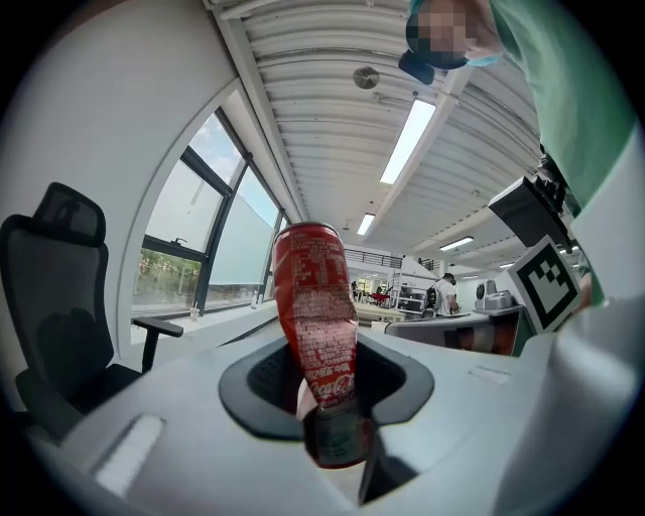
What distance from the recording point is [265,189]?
2553mm

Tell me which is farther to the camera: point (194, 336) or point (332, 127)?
point (332, 127)

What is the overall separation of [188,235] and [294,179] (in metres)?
2.062

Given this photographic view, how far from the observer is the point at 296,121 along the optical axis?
1.493 meters

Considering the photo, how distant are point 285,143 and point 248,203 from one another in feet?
3.441

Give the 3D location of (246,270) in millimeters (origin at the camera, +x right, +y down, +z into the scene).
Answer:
(-1245, 236, 2437)

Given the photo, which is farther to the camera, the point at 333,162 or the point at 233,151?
the point at 333,162

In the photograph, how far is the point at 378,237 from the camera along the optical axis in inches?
184.81

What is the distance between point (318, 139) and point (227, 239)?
181.0 centimetres

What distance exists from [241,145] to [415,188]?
2744 mm

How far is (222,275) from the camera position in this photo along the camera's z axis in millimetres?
1847

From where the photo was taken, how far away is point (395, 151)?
132.4cm

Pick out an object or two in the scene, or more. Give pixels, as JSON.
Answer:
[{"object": "can", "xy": [314, 293]}]

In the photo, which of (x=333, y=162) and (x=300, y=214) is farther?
(x=300, y=214)

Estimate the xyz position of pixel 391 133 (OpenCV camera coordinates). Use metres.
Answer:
(0.841, -1.448, 1.397)

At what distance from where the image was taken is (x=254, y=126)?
1326mm

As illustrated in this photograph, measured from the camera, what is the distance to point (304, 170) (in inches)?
95.53

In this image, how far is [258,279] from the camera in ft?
9.707
